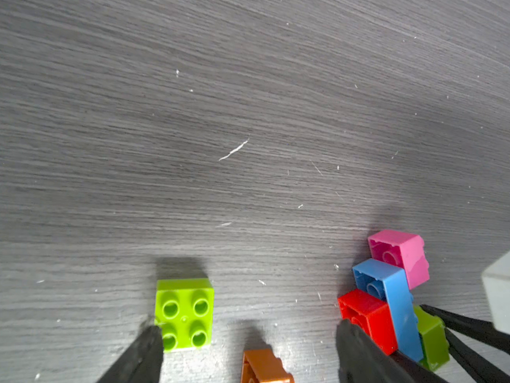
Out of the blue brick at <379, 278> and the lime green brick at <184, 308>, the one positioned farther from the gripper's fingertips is the blue brick.
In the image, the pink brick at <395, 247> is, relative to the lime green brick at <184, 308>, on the right.
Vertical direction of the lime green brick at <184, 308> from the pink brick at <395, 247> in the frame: down
